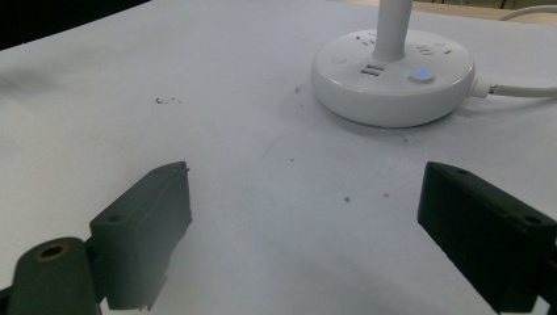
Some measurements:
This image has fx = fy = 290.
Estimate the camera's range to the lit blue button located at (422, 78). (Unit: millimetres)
I'd estimate 182 mm.
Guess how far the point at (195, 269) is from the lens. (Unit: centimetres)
About 14.0 cm.
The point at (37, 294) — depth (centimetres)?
It's roughly 5.0 cm from the lens.
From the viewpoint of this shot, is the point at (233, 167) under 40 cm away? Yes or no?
yes
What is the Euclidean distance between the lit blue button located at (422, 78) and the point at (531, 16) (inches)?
~10.0 in
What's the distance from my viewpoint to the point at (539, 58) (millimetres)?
About 242 mm from the camera.
